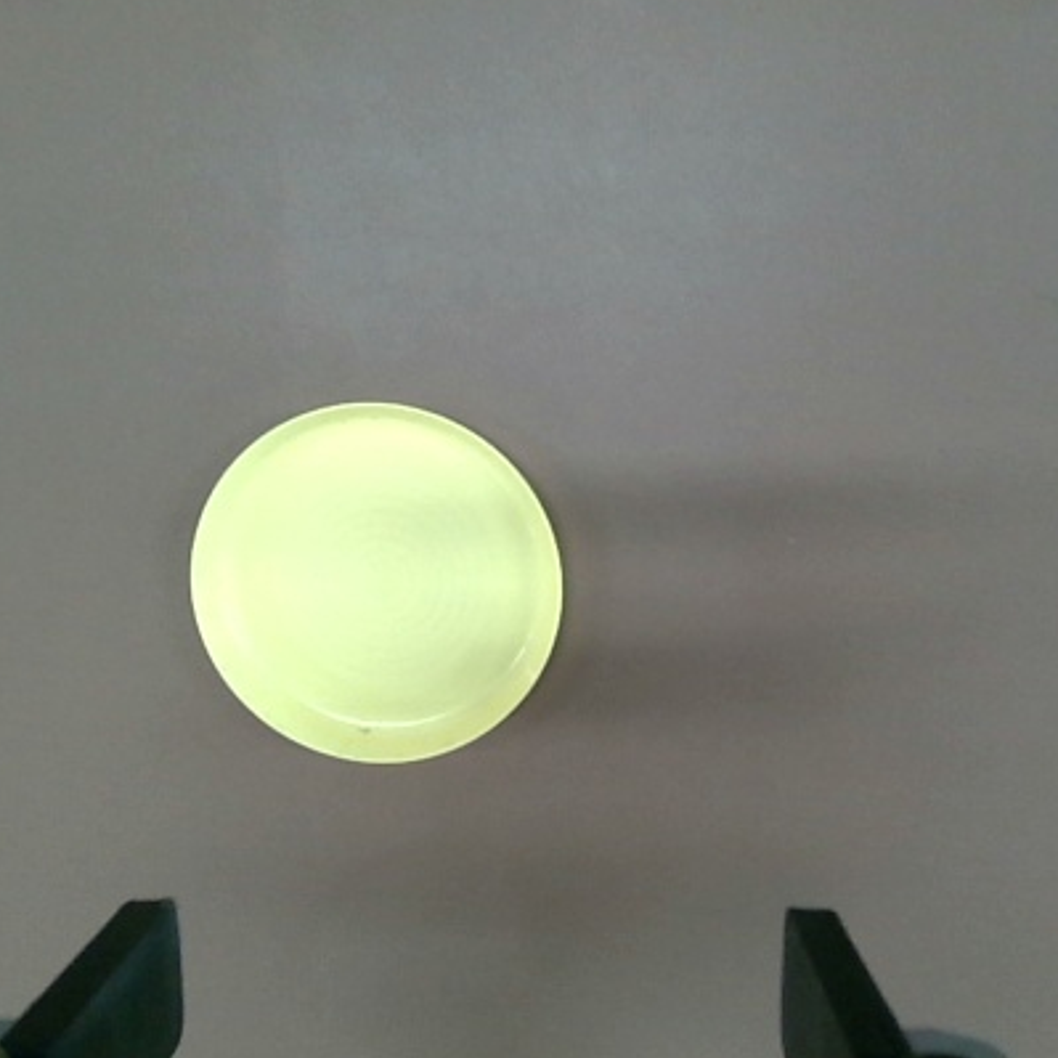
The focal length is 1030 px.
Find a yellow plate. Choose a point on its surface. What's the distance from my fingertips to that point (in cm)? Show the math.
Where the fingertips would meet: pixel (490, 929), depth ≈ 16.4 cm
Yellow plate: pixel (377, 576), depth ≈ 52.8 cm
Ahead = object depth − fingertip depth = 52.8 − 16.4 = 36.4 cm
Right of the fingertips ≈ -8.2 cm
Down from the fingertips ≈ -4.9 cm
Total distance = √(ahead² + right² + down²) = √(36.4² + (-8.2)² + (-4.9)²) = 37.6 cm
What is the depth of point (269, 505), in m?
0.519
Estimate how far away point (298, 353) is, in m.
0.507
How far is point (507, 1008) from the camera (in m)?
0.582
